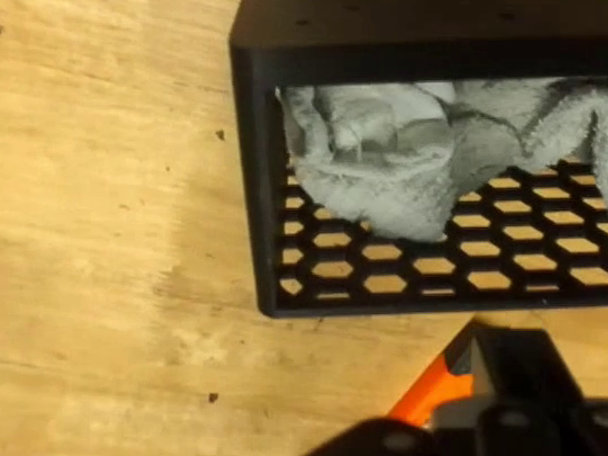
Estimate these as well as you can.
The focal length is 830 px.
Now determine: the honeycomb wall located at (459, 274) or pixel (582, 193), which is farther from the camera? pixel (582, 193)
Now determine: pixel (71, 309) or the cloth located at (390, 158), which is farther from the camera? pixel (71, 309)
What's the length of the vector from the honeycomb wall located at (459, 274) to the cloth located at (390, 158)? 4cm
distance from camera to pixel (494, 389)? 14cm
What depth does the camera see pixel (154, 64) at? 34cm
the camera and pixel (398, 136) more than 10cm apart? yes
